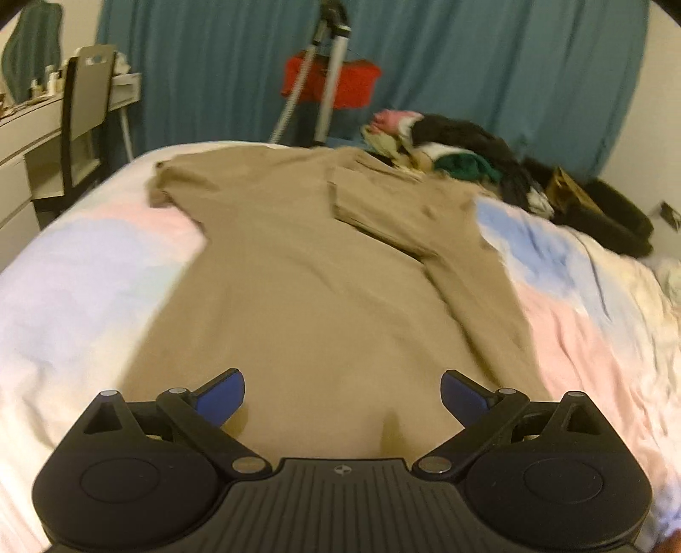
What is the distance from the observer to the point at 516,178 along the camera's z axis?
1.126m

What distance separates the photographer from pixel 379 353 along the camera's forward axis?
0.261 m

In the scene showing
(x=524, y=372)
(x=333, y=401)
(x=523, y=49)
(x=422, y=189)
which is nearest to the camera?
(x=333, y=401)

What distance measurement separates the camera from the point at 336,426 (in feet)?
0.671

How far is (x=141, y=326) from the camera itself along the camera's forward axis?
0.745 feet

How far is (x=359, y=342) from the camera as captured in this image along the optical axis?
0.874 ft

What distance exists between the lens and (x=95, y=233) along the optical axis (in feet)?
0.984

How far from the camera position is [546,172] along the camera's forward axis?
1381 millimetres

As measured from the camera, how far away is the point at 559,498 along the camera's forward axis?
0.141ft

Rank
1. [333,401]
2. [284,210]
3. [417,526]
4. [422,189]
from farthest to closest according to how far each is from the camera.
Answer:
[422,189], [284,210], [333,401], [417,526]

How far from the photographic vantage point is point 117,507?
0.129 ft

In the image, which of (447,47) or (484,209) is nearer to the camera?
(484,209)

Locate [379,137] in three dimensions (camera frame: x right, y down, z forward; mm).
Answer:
(134, -671, 1208)

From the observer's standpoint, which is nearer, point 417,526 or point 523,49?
point 417,526

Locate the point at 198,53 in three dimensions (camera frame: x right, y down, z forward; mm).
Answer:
(-677, -1128, 1036)

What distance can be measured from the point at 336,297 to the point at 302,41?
4.490 feet

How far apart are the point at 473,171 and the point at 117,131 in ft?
5.450

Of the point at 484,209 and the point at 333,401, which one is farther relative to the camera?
the point at 484,209

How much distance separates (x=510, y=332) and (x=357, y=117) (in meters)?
1.327

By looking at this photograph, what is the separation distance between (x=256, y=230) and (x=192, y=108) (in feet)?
4.430

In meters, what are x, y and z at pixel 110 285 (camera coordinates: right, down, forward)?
(-0.227, -0.014, 0.250)

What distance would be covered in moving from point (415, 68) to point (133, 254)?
1.459 meters

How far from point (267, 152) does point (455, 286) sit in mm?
372
